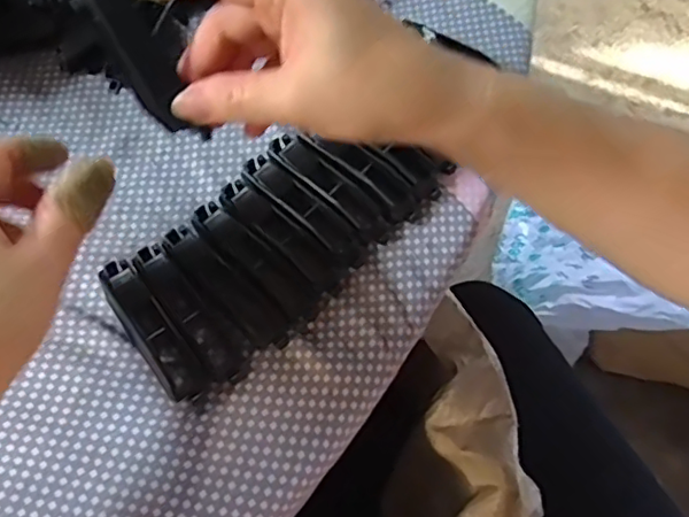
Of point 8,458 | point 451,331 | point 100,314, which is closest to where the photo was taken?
point 8,458

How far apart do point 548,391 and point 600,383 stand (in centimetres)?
59.8

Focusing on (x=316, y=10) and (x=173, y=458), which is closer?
(x=316, y=10)

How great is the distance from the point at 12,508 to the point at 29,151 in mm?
148

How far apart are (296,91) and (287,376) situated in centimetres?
13.1

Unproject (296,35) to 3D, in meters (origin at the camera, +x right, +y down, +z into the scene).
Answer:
(-0.018, -0.083, 0.235)

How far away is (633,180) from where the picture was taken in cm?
28.5

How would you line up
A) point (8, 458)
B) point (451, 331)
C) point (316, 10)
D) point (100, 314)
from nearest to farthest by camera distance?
1. point (316, 10)
2. point (8, 458)
3. point (100, 314)
4. point (451, 331)

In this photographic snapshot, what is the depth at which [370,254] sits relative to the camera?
328 mm

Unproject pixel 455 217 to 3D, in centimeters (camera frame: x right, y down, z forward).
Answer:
(5.7, -2.2, 34.1)

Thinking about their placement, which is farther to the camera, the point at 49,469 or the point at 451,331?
the point at 451,331

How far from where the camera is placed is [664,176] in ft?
0.965

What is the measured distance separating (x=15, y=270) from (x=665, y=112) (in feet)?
4.941

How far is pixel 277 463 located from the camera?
28.3 cm

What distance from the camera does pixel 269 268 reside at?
0.307 meters

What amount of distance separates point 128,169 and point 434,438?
1.127 feet

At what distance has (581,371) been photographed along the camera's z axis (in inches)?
46.70

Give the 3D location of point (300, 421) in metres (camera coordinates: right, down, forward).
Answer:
(-0.020, 0.072, 0.292)

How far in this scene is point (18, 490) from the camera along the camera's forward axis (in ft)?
0.876

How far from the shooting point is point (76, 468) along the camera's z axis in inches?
10.76

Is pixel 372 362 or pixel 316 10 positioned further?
pixel 372 362

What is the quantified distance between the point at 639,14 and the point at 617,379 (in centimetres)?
92.6

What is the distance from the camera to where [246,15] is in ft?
0.838
